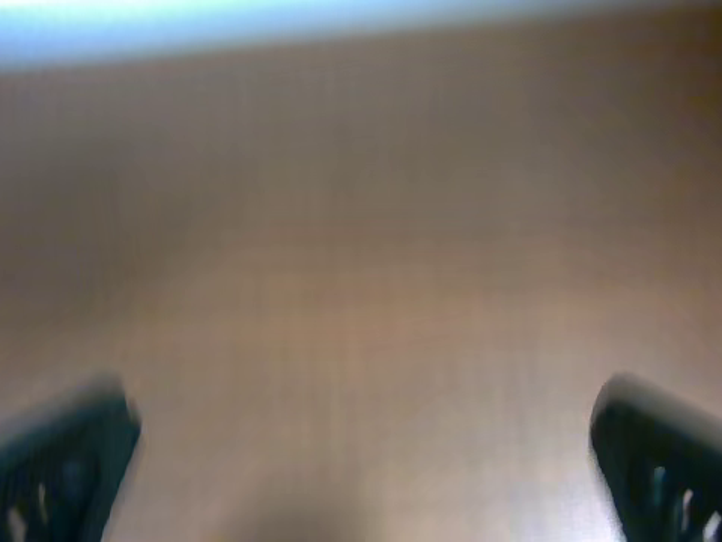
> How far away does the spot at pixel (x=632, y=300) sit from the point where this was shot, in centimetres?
50.1 centimetres
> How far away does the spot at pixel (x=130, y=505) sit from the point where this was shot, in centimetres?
44.6 centimetres
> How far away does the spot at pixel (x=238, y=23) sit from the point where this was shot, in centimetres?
68.9 centimetres
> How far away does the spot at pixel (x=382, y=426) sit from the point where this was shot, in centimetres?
46.2 centimetres
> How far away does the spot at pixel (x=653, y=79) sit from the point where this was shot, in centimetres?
62.5 centimetres
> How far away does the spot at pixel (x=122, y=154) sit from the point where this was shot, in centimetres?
62.1 centimetres
